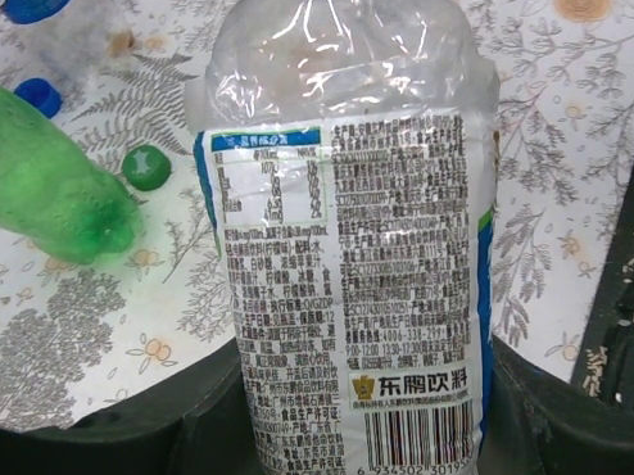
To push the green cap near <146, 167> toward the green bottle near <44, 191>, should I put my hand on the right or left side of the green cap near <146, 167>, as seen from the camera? right
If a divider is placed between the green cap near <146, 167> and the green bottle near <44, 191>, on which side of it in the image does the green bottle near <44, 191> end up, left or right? left
